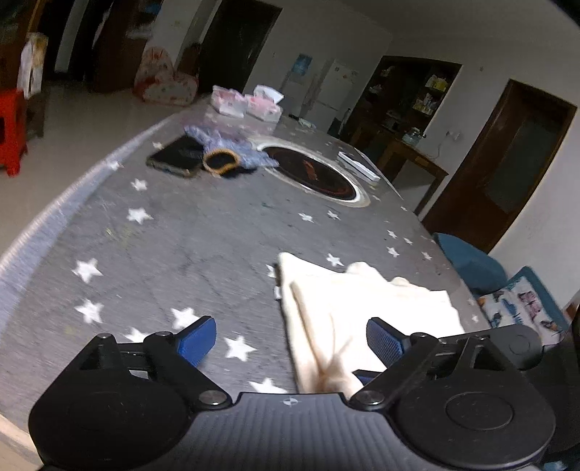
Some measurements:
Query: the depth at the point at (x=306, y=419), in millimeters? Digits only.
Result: 54
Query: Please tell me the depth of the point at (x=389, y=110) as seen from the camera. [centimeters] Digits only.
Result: 367.4
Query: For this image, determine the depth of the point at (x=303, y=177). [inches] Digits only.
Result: 21.5
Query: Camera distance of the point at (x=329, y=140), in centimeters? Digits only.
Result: 99.6
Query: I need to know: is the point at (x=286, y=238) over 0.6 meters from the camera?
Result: No
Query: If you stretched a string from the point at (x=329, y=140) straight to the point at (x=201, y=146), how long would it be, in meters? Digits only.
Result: 0.705
